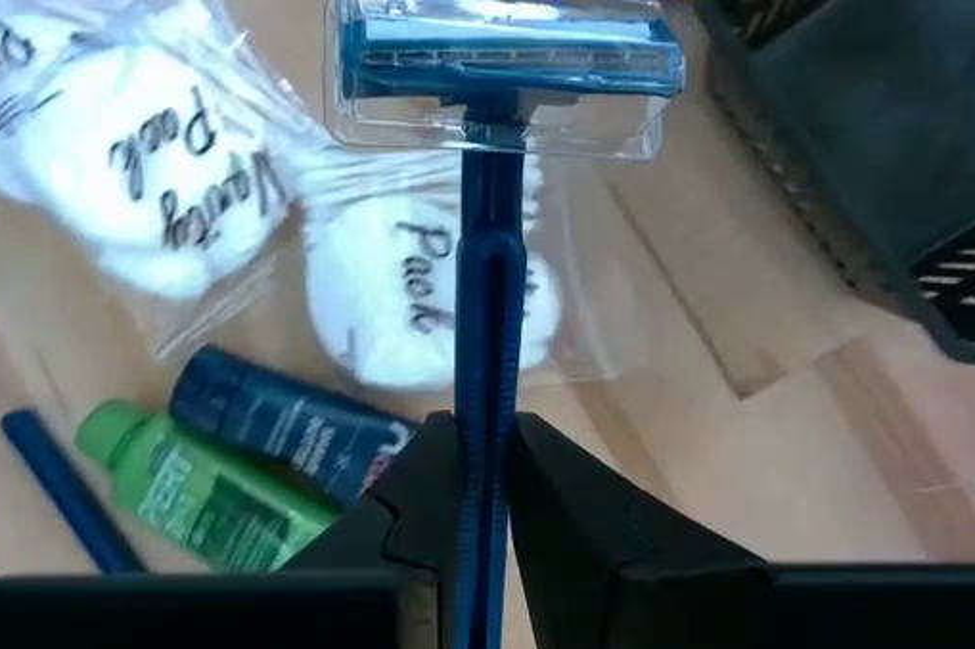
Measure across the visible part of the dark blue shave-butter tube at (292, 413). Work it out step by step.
Real span ≈ 2.6 cm
Edge pixels: (274, 460), (304, 383)
Apparent span = √((304 − 274)² + (460 − 383)²) = 83 px
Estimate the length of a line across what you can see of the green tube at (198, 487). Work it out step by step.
Real span ≈ 3.1 cm
Edge pixels: (169, 537), (220, 451)
Apparent span = √((220 − 169)² + (537 − 451)²) = 100 px
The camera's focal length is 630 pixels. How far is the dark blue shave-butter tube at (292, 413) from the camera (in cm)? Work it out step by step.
Depth = focal length × real span / apparent span = 630 × 2.6 / 83 = 19.7 cm
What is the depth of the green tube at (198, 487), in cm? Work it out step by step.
Depth = focal length × real span / apparent span = 630 × 3.1 / 100 = 19.5 cm
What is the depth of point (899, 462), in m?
0.191
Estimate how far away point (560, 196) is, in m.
0.194
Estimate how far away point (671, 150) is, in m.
0.201
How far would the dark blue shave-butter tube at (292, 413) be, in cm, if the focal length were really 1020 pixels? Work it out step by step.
Depth = focal length × real span / apparent span = 1020 × 2.6 / 83 = 32.0 cm
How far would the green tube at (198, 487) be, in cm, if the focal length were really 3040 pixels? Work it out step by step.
Depth = focal length × real span / apparent span = 3040 × 3.1 / 100 = 94.2 cm
